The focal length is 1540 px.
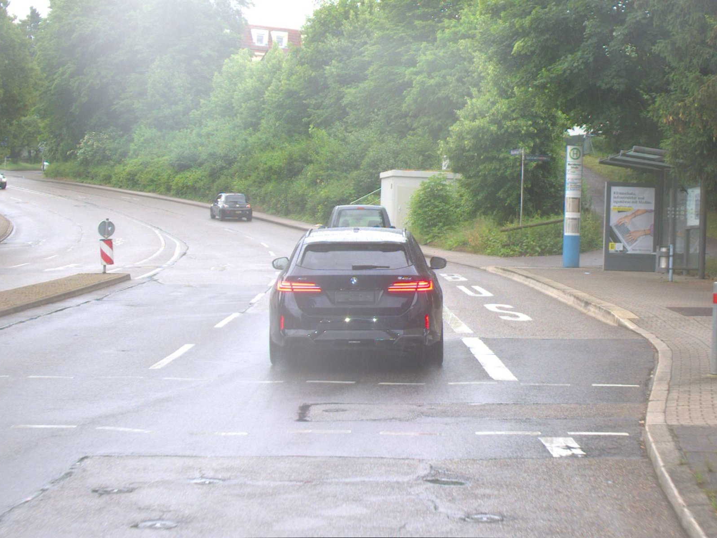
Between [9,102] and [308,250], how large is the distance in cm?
4963

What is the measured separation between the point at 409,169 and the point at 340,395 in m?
58.7

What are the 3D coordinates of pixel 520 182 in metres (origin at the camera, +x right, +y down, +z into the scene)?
(5.74, -3.07, 54.52)

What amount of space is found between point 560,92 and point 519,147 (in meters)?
8.65

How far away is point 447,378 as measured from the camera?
15.5m

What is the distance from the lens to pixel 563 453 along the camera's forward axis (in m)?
10.9

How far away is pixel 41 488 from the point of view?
30.8 ft

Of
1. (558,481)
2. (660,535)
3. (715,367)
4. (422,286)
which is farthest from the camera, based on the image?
(715,367)

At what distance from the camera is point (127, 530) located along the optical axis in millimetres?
8116

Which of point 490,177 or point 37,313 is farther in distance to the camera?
point 490,177

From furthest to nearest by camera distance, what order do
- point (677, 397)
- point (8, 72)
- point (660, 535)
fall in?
1. point (8, 72)
2. point (677, 397)
3. point (660, 535)

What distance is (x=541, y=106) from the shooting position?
45777 mm

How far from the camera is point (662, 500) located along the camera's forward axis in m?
9.09

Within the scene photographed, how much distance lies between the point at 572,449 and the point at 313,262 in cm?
516

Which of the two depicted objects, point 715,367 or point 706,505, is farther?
point 715,367

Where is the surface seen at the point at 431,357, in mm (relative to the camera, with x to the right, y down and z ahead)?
(758, 913, 15905)

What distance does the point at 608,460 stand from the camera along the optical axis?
10613mm

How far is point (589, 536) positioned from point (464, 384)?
293 inches

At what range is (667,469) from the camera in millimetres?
9913

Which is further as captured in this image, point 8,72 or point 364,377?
point 8,72

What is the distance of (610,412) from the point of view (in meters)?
13.6

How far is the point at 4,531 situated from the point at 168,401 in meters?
7.32

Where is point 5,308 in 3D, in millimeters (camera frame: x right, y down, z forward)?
(-5846, 652, 25469)
